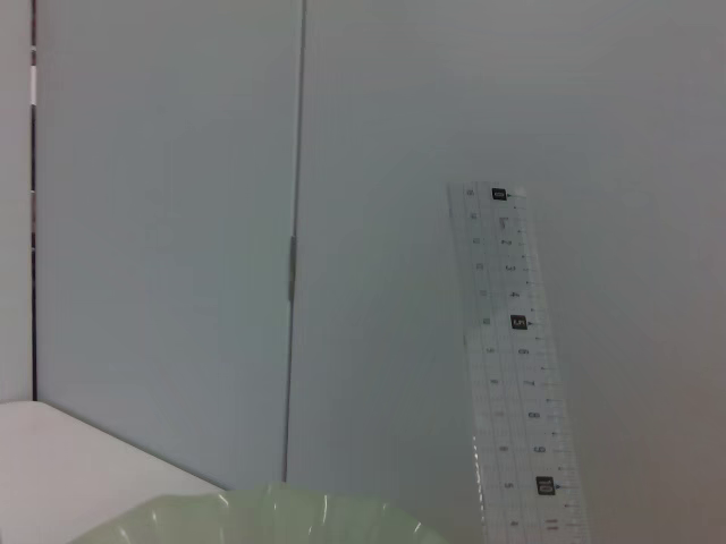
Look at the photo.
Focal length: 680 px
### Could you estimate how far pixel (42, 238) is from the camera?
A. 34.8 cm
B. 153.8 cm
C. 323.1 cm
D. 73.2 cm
D.

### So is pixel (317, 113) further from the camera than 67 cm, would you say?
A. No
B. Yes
A.

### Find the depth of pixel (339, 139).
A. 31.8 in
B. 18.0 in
B.

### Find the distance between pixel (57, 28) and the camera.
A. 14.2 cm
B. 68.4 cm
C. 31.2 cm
B.

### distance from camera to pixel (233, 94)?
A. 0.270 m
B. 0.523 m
B.

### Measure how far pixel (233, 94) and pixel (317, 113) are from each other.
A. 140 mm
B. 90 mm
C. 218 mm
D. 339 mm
B.

